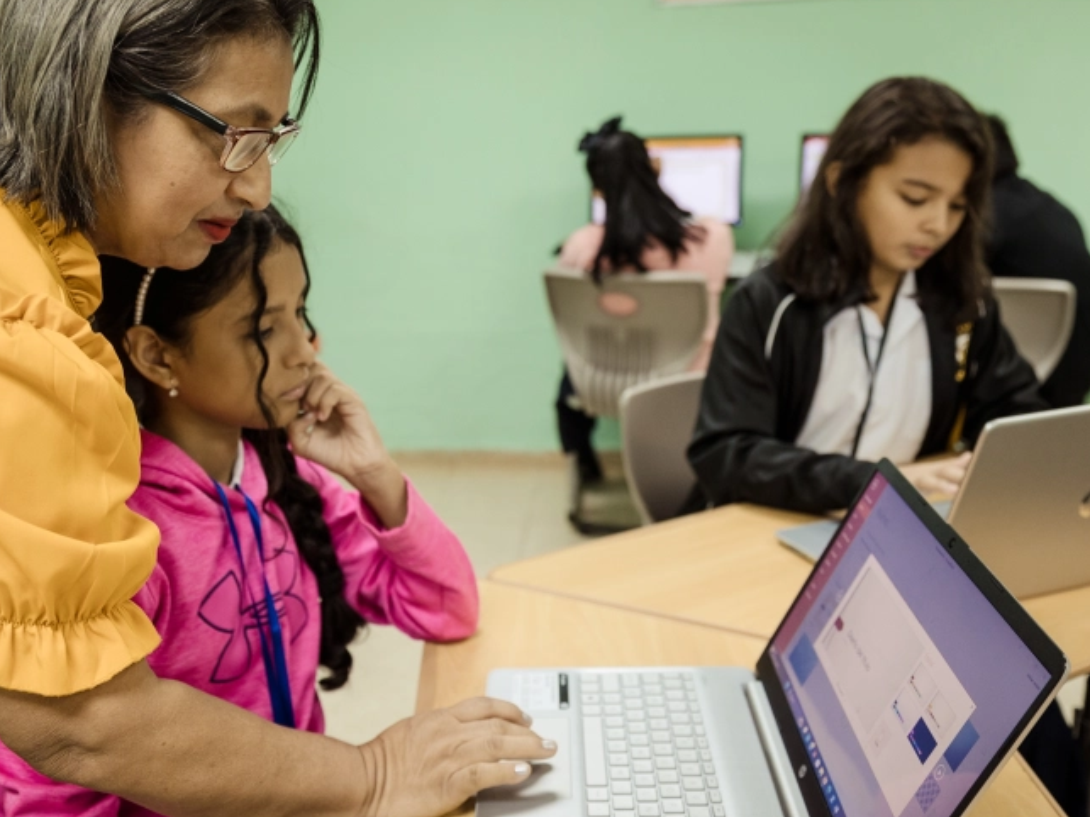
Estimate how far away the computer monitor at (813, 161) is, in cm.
358.0
